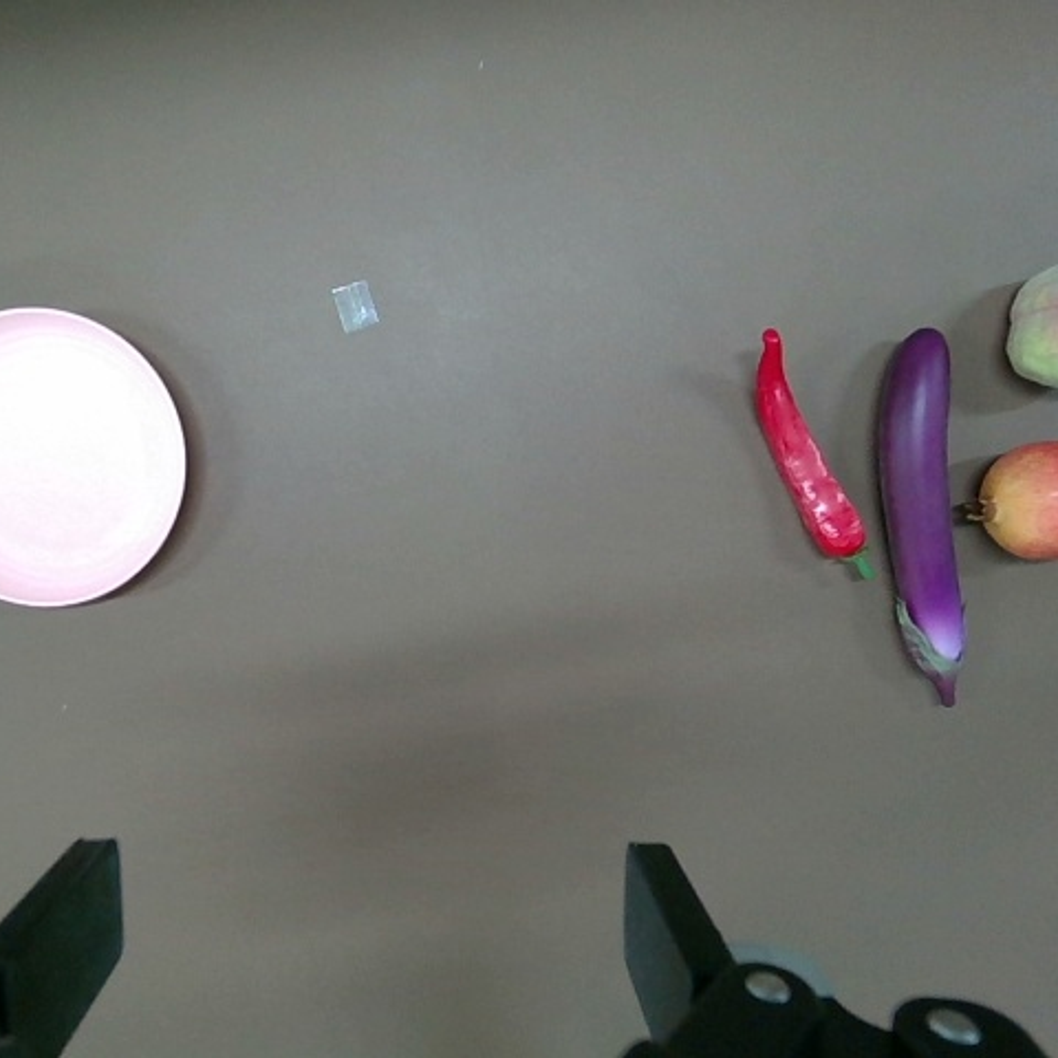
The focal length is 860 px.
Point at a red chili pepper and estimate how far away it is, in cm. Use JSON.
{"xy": [832, 519], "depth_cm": 55.4}
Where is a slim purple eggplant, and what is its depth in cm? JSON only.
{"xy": [915, 408], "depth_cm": 53.0}
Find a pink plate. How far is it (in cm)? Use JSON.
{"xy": [38, 430], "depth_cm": 58.1}
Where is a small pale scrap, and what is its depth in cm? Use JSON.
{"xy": [358, 309], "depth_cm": 57.0}
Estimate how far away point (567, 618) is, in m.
0.59
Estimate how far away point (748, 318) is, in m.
0.56
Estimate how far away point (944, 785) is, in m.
0.59
